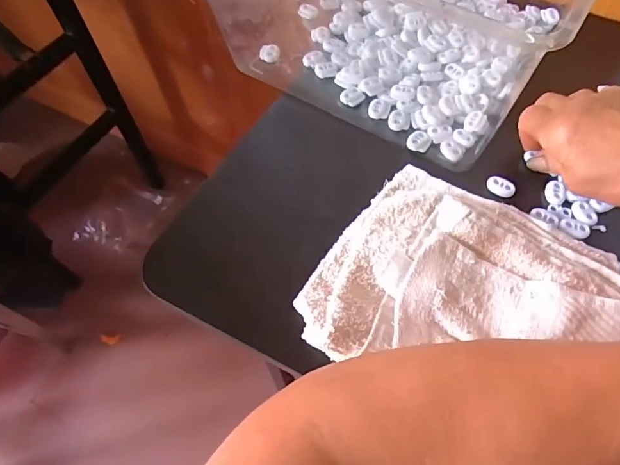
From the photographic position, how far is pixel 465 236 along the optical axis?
0.954 ft

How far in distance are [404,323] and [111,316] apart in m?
0.99

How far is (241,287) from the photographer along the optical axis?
1.302 feet

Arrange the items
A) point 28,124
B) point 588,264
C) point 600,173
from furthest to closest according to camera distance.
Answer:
point 28,124 > point 588,264 > point 600,173

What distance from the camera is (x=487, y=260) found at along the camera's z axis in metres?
0.29

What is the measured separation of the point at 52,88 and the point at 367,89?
153.6 centimetres

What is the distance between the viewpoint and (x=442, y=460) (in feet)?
0.58

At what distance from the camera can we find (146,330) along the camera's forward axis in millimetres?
1119

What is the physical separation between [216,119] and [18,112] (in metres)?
0.79

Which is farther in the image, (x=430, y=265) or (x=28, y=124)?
(x=28, y=124)

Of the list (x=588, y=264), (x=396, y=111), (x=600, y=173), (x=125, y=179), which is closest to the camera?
(x=600, y=173)

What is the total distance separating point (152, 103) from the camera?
1077 millimetres

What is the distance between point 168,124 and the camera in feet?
3.71

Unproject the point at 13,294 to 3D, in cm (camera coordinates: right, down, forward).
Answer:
(-58.9, 12.4, 90.5)

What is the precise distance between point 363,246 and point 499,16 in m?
0.31

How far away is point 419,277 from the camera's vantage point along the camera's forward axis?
273mm

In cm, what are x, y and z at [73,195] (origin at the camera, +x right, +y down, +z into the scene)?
(-62.9, -10.1, 119.7)

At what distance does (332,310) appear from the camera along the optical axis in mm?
261

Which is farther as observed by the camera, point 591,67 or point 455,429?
point 591,67

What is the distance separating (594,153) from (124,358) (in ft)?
3.71

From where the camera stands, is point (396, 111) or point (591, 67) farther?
point (591, 67)

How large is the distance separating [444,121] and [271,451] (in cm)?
29.8

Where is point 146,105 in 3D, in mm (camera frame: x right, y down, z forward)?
(-396, -312, 1076)
